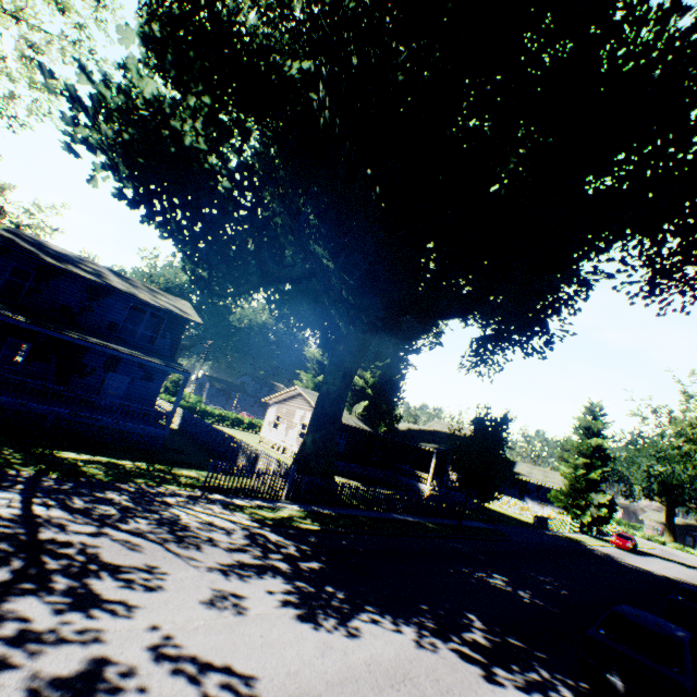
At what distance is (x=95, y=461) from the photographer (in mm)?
13852

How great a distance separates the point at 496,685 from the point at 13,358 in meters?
34.5

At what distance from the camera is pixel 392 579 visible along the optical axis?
10.6 metres

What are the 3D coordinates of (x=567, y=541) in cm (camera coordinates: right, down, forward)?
(1920, 1691, 3048)

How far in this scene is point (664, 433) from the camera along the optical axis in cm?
6775

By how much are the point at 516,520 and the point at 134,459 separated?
36103 mm

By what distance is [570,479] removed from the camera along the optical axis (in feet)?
137

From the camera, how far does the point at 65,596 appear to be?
5.79 meters

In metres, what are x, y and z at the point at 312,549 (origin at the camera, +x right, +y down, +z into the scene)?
(-1.16, 6.40, 11.10)

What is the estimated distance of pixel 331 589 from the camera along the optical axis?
8.76 metres

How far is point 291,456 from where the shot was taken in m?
32.4

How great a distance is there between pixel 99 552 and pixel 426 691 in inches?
273

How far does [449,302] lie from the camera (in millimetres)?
18891

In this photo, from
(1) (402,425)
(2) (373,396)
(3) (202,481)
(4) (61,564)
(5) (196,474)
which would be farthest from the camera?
(1) (402,425)

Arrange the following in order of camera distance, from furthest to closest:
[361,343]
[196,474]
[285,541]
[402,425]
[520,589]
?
[402,425], [361,343], [196,474], [520,589], [285,541]

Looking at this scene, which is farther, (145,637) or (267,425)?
(267,425)

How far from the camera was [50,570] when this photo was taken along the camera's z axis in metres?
6.34

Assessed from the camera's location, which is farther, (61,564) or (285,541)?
(285,541)

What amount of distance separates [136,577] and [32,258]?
20.6m

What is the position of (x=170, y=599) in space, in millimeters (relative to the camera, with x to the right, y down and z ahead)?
(-3323, 4685, 6504)

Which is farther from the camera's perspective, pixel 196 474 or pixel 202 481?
pixel 196 474

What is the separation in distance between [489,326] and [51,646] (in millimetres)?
29251

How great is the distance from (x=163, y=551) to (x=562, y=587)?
54.0 ft
